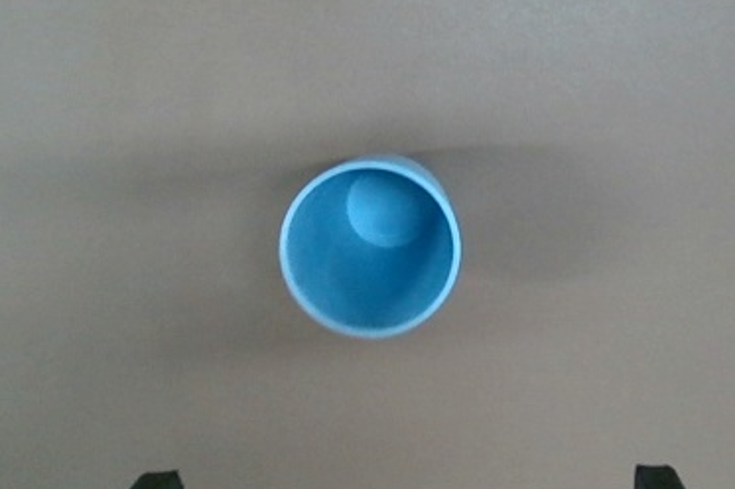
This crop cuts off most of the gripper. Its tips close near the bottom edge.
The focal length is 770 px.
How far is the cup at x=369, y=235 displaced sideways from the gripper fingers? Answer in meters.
Something like 0.037 meters left.
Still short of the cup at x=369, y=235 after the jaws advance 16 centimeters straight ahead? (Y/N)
Y.
